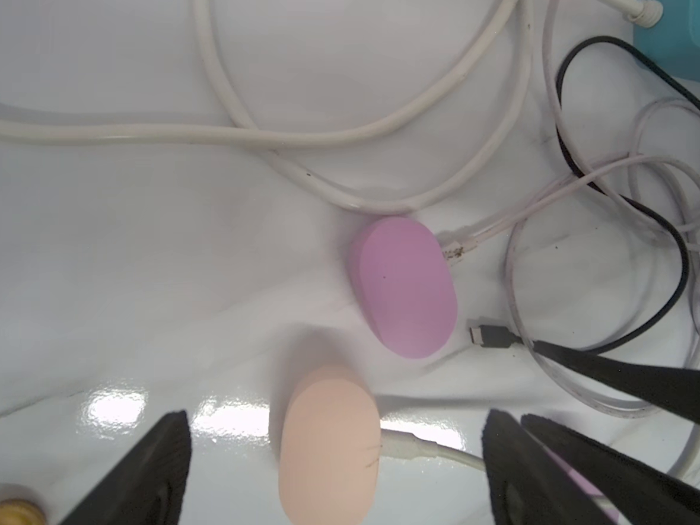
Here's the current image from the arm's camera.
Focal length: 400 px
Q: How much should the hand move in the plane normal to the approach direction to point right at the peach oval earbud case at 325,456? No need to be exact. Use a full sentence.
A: The alignment correction needed for the peach oval earbud case at 325,456 in gripper coordinates is 0.01 m left and 0.07 m down.
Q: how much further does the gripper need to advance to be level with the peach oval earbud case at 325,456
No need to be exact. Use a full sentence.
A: The axial distance from the jaws to the peach oval earbud case at 325,456 is 0.04 m.
